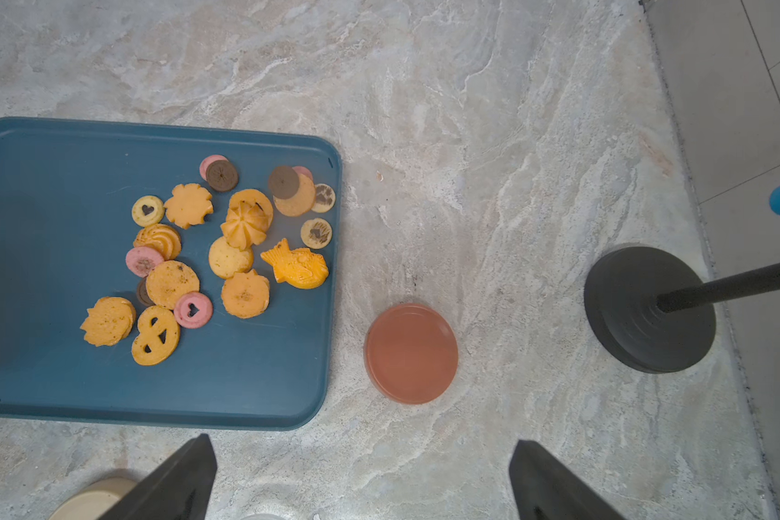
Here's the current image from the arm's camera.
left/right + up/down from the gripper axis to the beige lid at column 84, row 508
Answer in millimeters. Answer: left by 225 millimeters, down by 180 millimeters
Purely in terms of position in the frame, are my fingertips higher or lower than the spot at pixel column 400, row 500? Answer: higher
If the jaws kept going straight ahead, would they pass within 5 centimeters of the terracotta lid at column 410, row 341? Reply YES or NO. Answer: NO
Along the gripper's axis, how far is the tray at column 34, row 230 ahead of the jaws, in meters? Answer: approx. 0.229 meters
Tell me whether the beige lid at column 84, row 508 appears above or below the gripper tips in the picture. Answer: below
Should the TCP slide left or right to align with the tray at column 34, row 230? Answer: left
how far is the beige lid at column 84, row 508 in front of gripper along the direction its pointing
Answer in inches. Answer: approx. 3.2 inches
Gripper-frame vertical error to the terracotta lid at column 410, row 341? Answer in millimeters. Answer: down by 85 millimeters
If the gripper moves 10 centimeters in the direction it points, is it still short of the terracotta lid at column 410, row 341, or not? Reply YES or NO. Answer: YES
